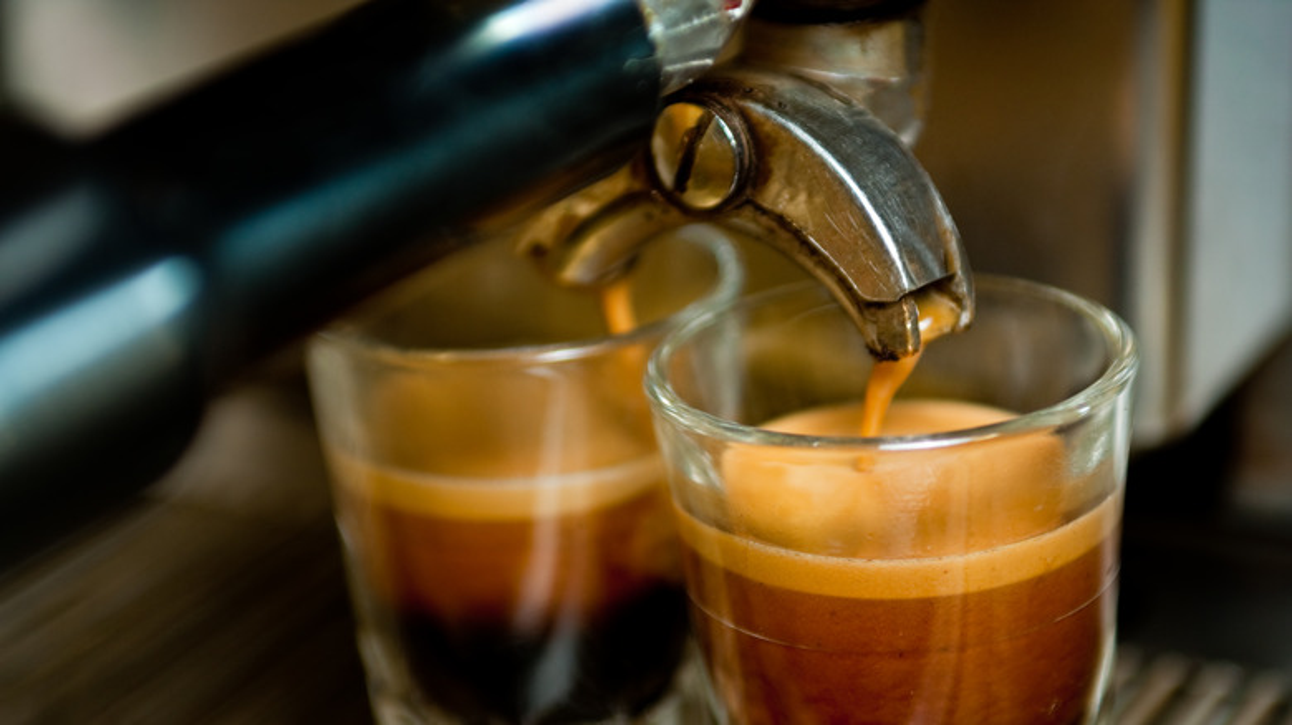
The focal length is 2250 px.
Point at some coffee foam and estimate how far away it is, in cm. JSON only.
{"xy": [896, 507], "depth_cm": 26.1}
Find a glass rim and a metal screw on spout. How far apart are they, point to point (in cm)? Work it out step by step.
Glass rim: at (903, 442), depth ≈ 25.8 cm
Metal screw on spout: at (698, 156), depth ≈ 25.9 cm
Gap in the image plane ≈ 4.0 cm
Depth gap = 25.9 - 25.8 = 0.1 cm
Distance = √(gap in the image plane² + depth gap²) = √(4.0² + 0.1²) = 4.0 cm
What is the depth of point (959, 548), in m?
0.262
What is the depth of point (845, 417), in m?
0.311
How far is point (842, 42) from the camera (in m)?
0.271
